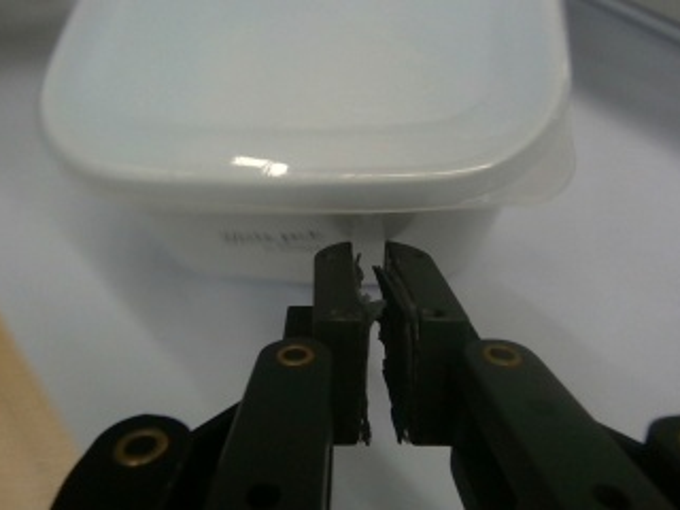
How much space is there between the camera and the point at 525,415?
5.9 centimetres

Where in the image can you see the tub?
(304, 137)

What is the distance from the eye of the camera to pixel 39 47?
206 mm

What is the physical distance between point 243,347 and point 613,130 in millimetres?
145

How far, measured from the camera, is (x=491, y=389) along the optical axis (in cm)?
6.4

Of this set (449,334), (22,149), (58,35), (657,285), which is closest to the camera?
(449,334)

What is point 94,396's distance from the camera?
0.138 metres

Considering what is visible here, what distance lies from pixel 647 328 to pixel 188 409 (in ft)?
0.440

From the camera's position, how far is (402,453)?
12.5 centimetres

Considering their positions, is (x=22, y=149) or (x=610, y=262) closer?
(x=610, y=262)

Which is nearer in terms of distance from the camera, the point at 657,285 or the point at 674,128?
the point at 657,285

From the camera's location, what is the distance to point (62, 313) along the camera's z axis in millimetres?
150

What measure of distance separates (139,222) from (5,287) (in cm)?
5.0

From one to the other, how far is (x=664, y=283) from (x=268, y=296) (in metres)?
0.118

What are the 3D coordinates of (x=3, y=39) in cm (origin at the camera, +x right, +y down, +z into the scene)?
(-15.8, -10.1, 21.0)

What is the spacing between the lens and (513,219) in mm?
149

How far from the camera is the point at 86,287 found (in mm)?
154

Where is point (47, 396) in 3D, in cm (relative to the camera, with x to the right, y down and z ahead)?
(-9.0, 4.3, 13.8)
